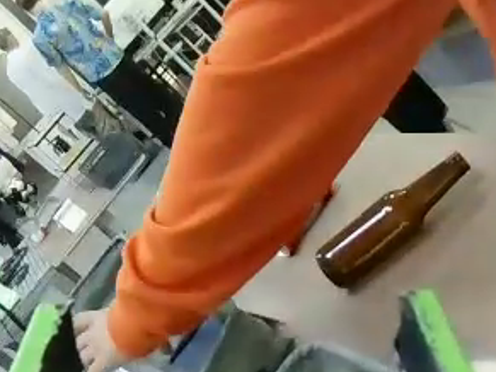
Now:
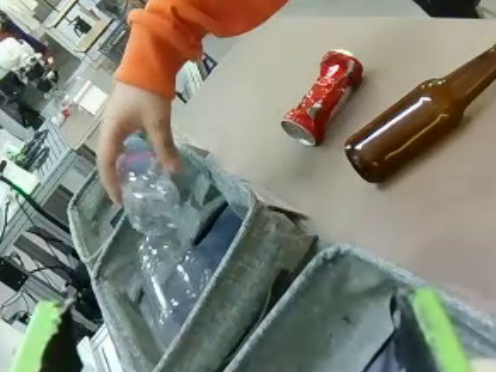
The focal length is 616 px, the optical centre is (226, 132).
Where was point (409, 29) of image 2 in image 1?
[378, 145]
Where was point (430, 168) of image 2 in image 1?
[395, 271]
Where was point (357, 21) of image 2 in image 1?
hidden
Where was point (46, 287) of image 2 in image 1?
out of view
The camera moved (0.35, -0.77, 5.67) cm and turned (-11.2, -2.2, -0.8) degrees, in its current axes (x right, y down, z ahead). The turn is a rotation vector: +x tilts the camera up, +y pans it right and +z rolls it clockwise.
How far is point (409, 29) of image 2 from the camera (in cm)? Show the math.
Match in image 1: (378, 145)
Lens distortion: too large to triangulate
Depth ≈ 76.3 cm
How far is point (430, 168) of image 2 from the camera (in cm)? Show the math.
Match in image 1: (395, 271)
Lens distortion: too large to triangulate
Depth ≈ 57.4 cm
